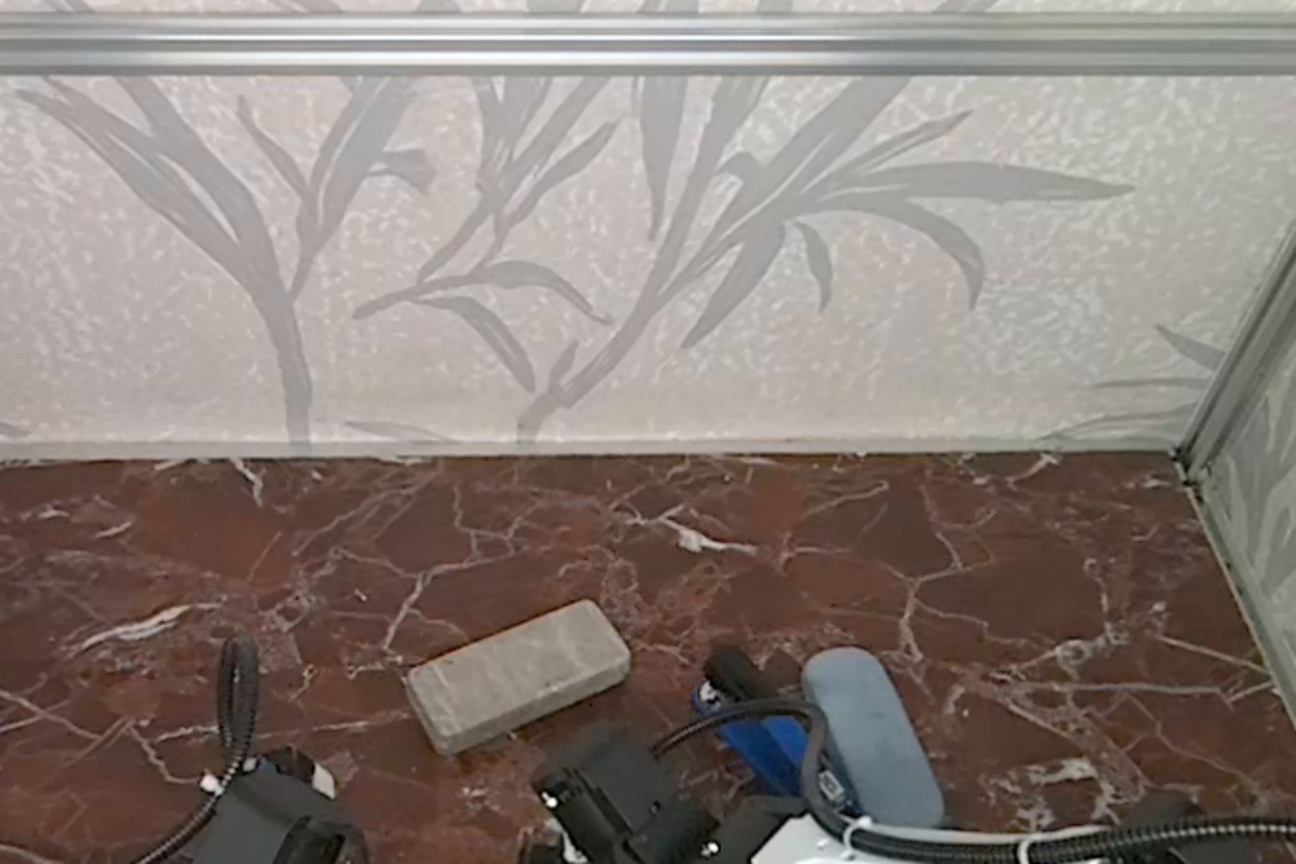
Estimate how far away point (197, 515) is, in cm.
120.4
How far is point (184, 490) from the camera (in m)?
1.22
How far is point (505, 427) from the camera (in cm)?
126.9
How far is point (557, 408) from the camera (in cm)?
125.8
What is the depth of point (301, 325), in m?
1.18
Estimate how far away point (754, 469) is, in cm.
124.0
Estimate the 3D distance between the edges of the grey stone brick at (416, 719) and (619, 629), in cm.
17.1
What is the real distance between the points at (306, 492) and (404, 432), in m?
0.11
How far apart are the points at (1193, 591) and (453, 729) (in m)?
0.63
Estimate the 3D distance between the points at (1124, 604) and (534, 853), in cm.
58.8
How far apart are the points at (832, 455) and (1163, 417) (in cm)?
30.8
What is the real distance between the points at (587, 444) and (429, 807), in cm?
40.4
